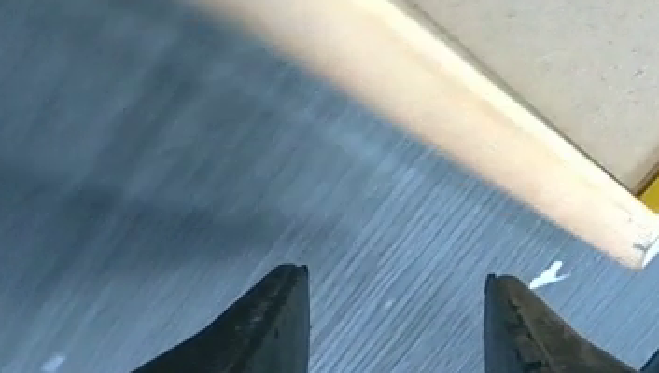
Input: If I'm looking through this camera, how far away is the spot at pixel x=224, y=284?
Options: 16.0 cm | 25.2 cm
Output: 16.0 cm
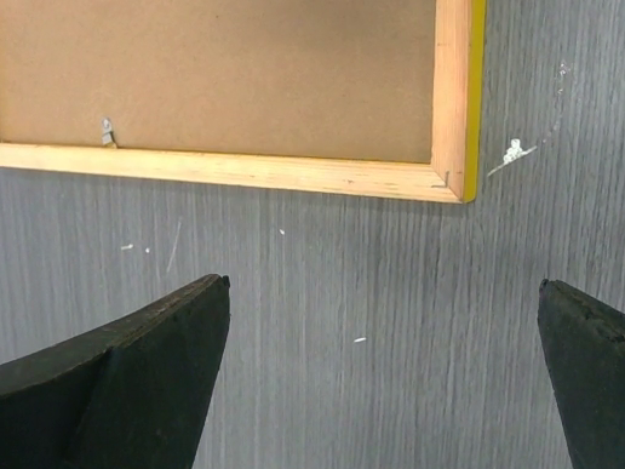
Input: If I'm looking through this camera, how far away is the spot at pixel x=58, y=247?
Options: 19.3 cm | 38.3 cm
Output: 38.3 cm
